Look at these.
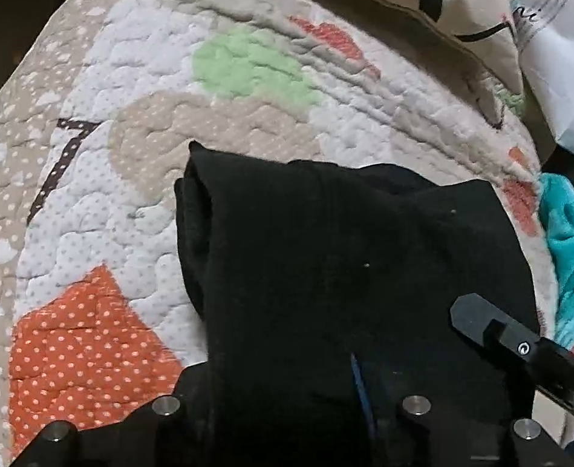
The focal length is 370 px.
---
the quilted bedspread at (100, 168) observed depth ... 164 mm
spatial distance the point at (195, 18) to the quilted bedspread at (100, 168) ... 148 mm
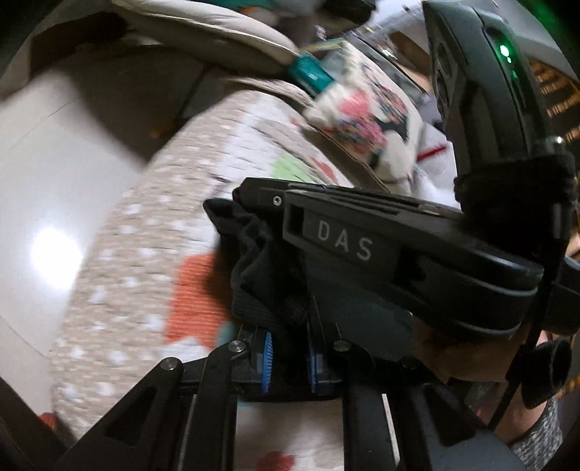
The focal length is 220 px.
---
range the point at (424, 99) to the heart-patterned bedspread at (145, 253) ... 1038 mm
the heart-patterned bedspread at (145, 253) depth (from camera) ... 161 mm
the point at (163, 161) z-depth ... 231 mm
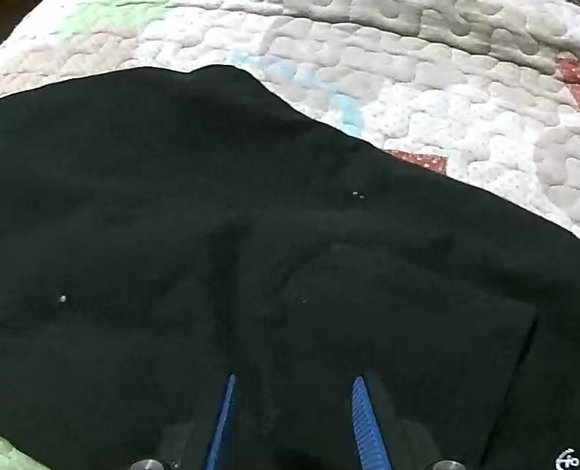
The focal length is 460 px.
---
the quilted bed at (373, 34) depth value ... 285 mm
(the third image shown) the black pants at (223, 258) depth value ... 194 mm
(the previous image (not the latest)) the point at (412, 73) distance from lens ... 633 mm
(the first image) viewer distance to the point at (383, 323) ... 148 mm
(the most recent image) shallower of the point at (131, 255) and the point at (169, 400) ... The point at (169, 400)
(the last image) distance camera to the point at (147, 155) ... 233 mm
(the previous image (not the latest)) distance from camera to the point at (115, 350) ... 112 mm
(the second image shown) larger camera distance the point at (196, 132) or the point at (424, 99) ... The point at (424, 99)
